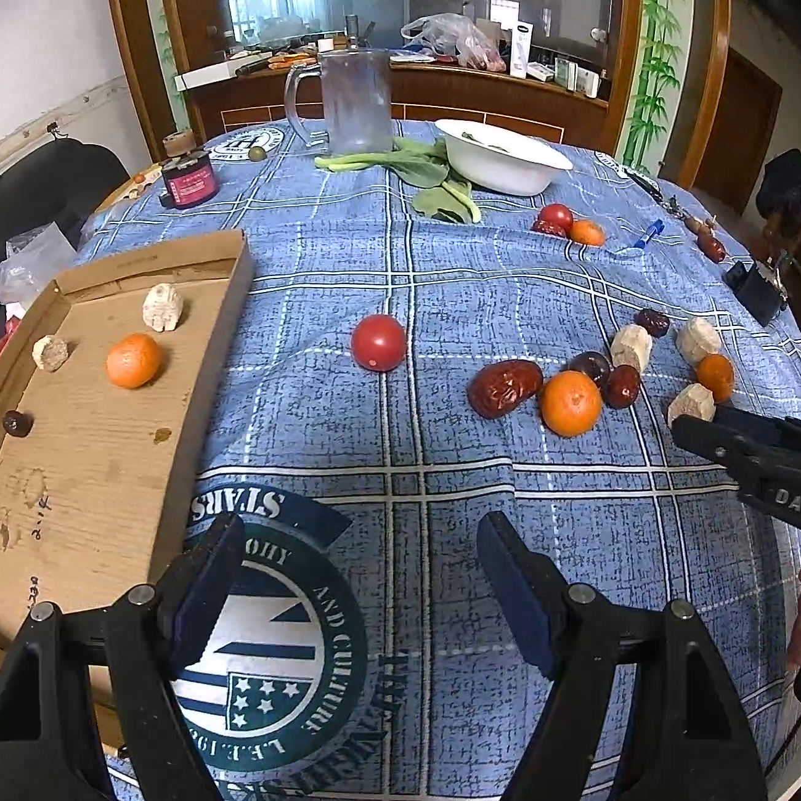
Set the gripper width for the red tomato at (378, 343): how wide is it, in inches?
1.2 in.
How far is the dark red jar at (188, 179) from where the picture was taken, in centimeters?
32.0 cm.
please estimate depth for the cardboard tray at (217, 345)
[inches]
7.6 in.
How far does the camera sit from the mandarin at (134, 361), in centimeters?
18.8 cm.
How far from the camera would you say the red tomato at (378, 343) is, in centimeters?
19.2 cm.
